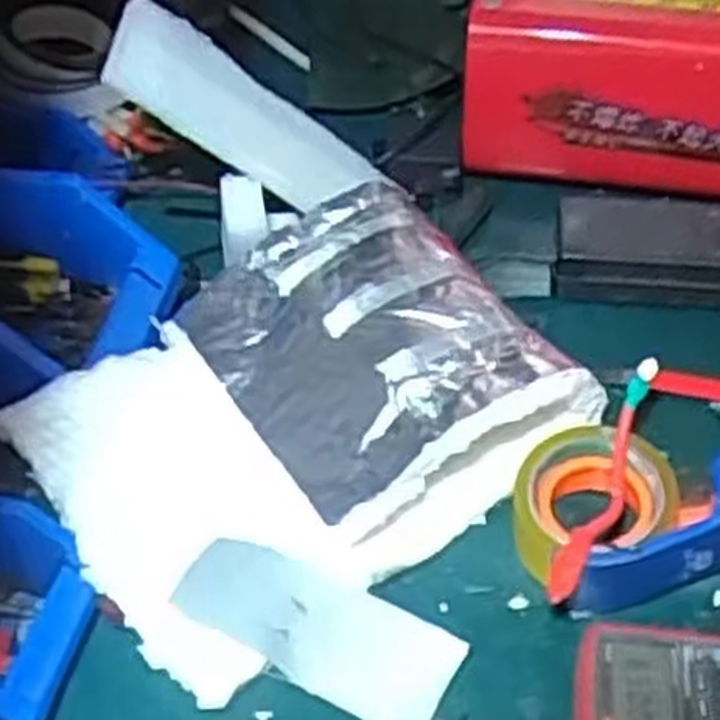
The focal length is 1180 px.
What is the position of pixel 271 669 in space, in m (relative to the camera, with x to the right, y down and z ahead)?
(-0.049, 0.173, 0.664)

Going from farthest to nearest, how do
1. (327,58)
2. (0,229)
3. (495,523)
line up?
(327,58) → (0,229) → (495,523)

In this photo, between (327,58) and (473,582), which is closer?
(473,582)

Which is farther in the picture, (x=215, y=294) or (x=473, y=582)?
(x=215, y=294)

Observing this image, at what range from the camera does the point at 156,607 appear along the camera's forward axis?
0.671 m

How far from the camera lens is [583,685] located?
0.644 m

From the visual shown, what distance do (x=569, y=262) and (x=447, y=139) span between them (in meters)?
0.165

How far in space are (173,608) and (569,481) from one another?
0.256 m

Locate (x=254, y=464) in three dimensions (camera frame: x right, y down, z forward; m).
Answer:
(-0.066, 0.065, 0.741)

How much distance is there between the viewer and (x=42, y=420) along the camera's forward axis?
728 mm

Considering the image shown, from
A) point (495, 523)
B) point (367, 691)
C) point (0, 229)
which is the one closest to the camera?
point (367, 691)

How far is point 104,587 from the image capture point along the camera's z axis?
69.1cm

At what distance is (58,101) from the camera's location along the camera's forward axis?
0.913 m

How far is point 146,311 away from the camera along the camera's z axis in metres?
0.845

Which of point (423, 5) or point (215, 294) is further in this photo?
point (423, 5)

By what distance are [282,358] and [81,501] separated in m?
0.155

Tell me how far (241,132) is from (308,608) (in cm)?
33.5

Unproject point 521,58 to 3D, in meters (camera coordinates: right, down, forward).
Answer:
(0.121, -0.226, 0.880)

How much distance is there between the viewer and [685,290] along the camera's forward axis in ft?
2.868

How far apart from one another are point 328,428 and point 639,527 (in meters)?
0.200

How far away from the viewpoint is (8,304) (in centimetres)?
84.6

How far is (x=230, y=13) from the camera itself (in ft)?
3.668

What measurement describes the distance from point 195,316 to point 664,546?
35.1 centimetres
